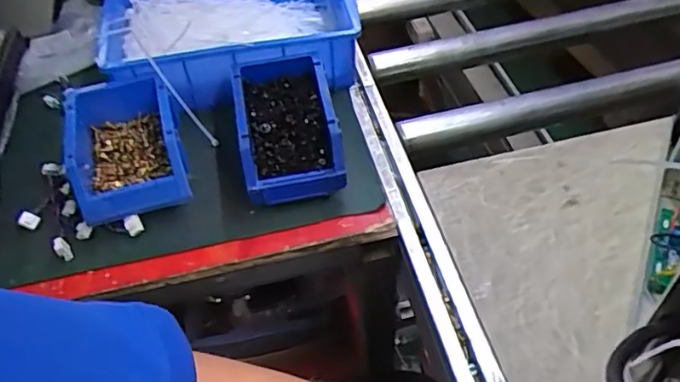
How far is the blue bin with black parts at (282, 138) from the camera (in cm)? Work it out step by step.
Endpoints: (275, 59), (300, 200)
Real size ≈ 15.5 cm
Size in the image = √((300 − 275)² + (200 − 59)²) = 143 px
Focal length ≈ 570 px
Distance = focal length × real size / size in the image = 570 × 15.5 / 143 = 61.8 cm
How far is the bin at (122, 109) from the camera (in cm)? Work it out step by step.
Endpoints: (106, 82), (136, 214)
Real size ≈ 14.1 cm
Size in the image = √((136 − 106)² + (214 − 82)²) = 135 px
Distance = focal length × real size / size in the image = 570 × 14.1 / 135 = 59.5 cm
